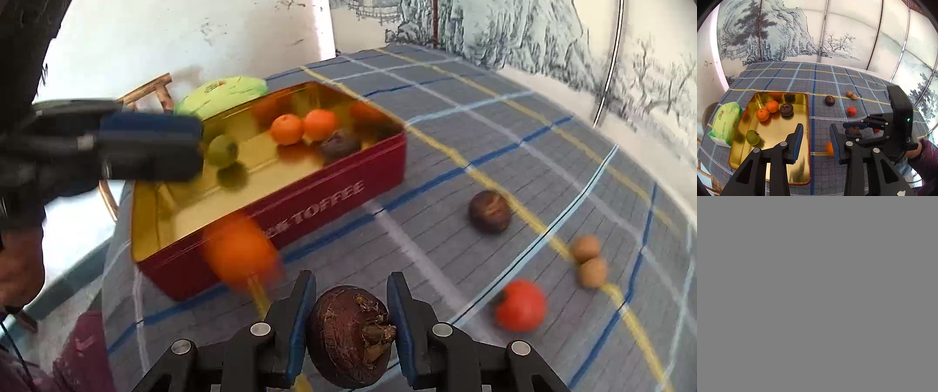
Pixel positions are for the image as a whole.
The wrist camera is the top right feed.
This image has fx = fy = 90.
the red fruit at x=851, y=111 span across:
1.2 inches
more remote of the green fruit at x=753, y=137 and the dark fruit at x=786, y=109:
the dark fruit
